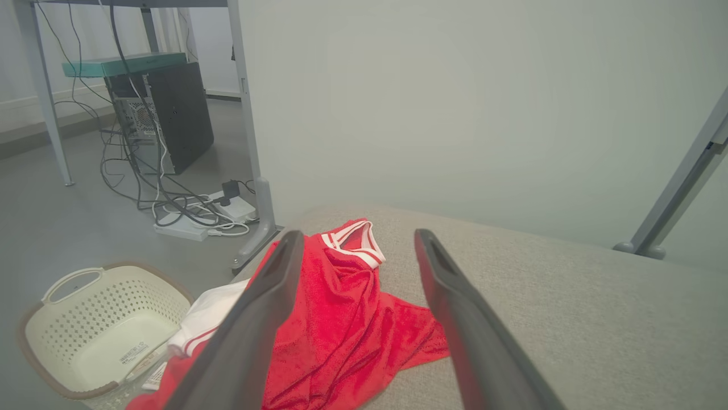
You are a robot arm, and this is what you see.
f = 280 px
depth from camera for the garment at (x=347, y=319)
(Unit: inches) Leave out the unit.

8.7

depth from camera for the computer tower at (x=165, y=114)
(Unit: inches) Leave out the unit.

46.2

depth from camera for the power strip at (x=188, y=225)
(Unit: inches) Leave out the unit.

39.5

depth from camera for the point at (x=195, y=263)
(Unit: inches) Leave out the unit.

34.3

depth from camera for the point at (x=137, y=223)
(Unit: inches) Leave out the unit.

40.5

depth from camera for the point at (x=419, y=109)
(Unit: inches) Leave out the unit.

23.9

